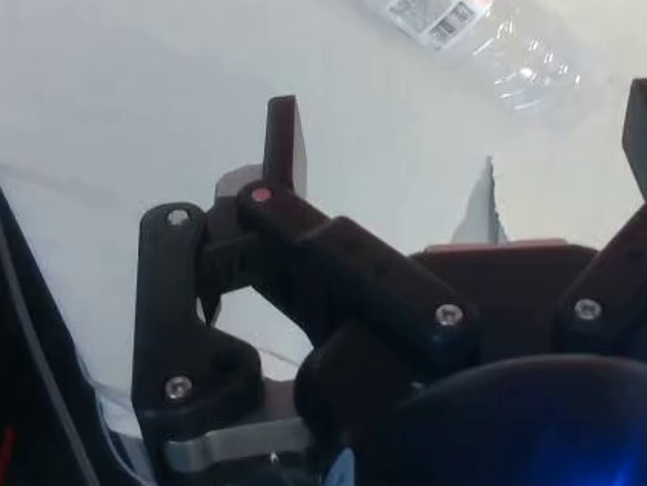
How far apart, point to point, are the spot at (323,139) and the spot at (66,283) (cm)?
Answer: about 28.0 centimetres
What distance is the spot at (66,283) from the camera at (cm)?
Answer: about 81.5 centimetres
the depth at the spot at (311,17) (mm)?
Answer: about 610 millimetres
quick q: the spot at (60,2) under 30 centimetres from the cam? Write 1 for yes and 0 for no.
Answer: 0
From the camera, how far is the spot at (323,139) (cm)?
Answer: about 68.4 centimetres
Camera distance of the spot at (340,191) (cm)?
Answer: about 72.2 centimetres
